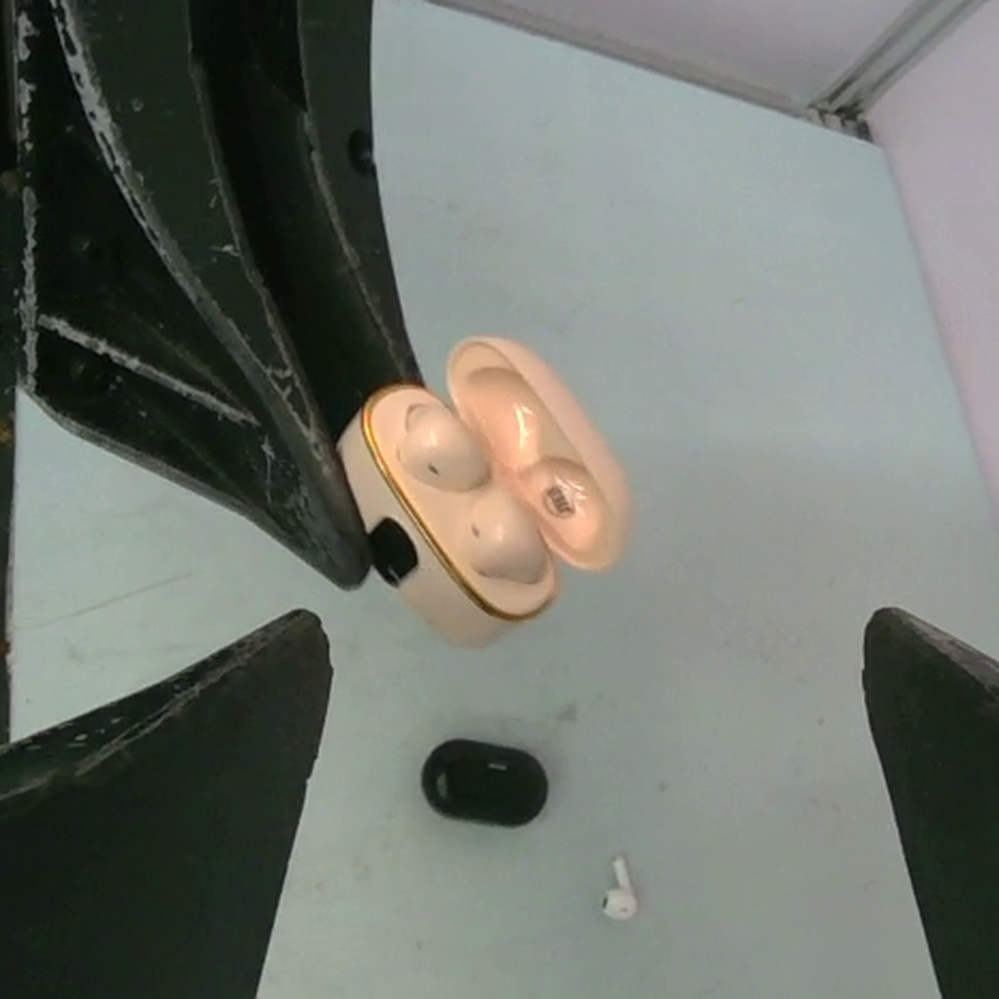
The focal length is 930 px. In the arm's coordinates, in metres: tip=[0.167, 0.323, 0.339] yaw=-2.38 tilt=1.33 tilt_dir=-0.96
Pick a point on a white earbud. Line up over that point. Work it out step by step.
White earbud: at (617, 895)
Spot straight below the gripper: (232, 810)
Gap right in the picture: about 0.200 m
Gap up in the picture: about -0.035 m
Picture right, in the arm's axes = (cos(yaw), sin(yaw)) = (cos(-2.38), sin(-2.38)) = (-0.724, -0.690)
Picture up, in the arm's axes = (-sin(yaw), cos(yaw)) = (0.690, -0.724)
Move = gap right * picture right + gap up * picture up = 0.200 * (-0.724, -0.690) + (-0.035) * (0.690, -0.724) = (-0.169, -0.113) m
New position = tip + move = (0.167, 0.323) + (-0.169, -0.113) = (-0.002, 0.210) m
Distance to move = sqrt((-0.169)^2 + (-0.113)^2) = 0.203 m
Lined up already (within 0.02 m)? 0.203 >= 0.02, so no
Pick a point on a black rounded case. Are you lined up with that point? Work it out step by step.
Black rounded case: at (486, 781)
Spot straight below the gripper: (232, 810)
Gap right in the picture: about 0.114 m
Gap up in the picture: about 0.017 m
Picture right, in the arm's axes = (cos(yaw), sin(yaw)) = (cos(-2.38), sin(-2.38)) = (-0.724, -0.690)
Picture up, in the arm's axes = (-sin(yaw), cos(yaw)) = (0.690, -0.724)
Move = gap right * picture right + gap up * picture up = 0.114 * (-0.724, -0.690) + 0.017 * (0.690, -0.724) = (-0.071, -0.091) m
New position = tip + move = (0.167, 0.323) + (-0.071, -0.091) = (0.096, 0.232) m
Distance to move = sqrt((-0.071)^2 + (-0.091)^2) = 0.115 m
Lined up (within 0.02 m)? 0.115 >= 0.02, so no
